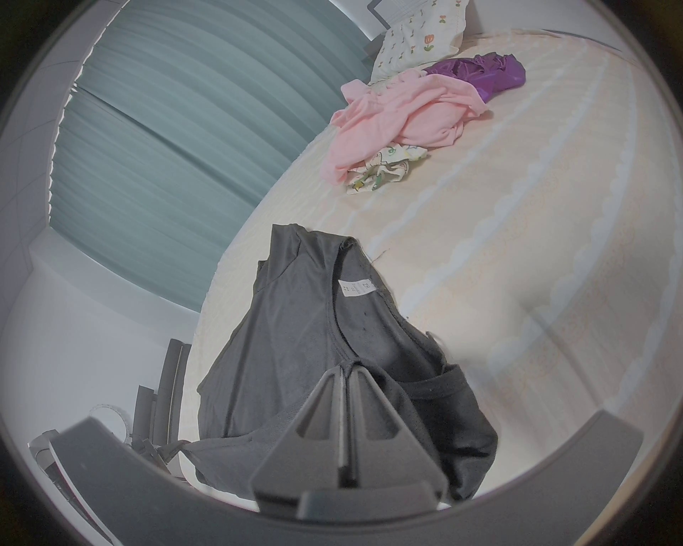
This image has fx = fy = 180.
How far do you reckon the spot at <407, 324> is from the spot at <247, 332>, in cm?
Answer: around 29.6 centimetres
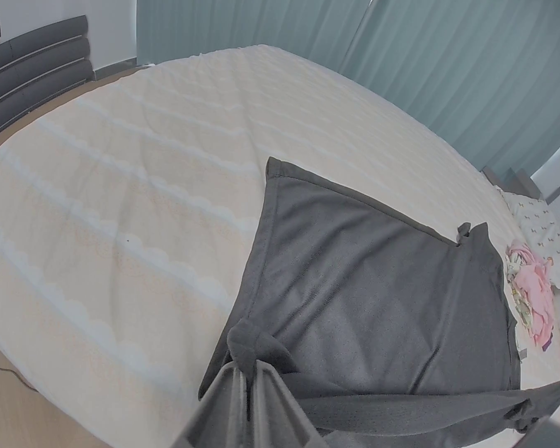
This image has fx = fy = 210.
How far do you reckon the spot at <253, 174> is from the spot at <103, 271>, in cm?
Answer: around 19.9 centimetres
